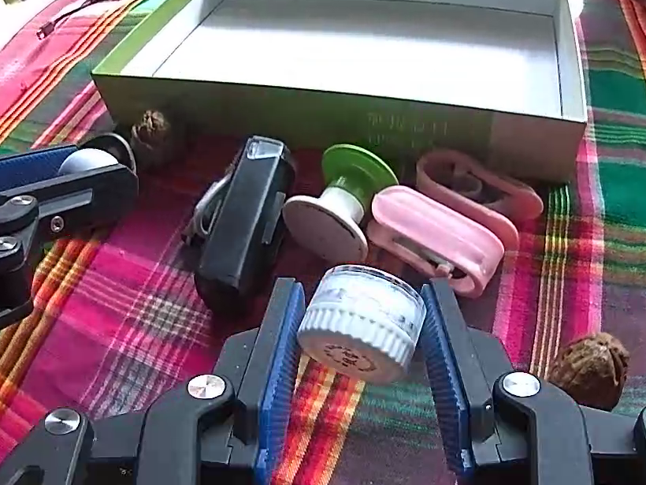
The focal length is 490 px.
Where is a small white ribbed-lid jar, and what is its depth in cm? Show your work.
Location: (361, 320)
Edge pixels: (311, 300), (415, 345)
Apparent span = √((415 − 311)² + (345 − 300)²) = 113 px
Real span ≈ 2.5 cm
Distance from the camera = focal length × real span / apparent span = 490 × 2.5 / 113 = 10.8 cm
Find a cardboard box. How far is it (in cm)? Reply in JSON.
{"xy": [397, 57], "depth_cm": 26.5}
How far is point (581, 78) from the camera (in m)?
0.186
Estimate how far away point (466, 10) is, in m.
0.293
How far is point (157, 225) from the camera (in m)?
0.201
